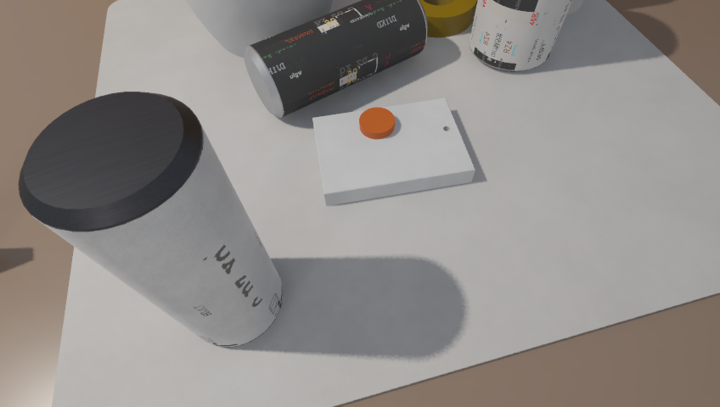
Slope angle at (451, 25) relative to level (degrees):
90
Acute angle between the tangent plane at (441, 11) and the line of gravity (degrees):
90
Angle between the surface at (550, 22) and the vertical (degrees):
0
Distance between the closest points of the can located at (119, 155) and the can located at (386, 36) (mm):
104
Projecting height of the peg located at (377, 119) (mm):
6
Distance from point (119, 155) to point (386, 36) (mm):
225
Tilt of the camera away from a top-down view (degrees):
33
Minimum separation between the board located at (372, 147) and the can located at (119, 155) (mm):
52
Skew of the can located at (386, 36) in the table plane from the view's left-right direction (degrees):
33
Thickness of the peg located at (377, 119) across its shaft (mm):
24
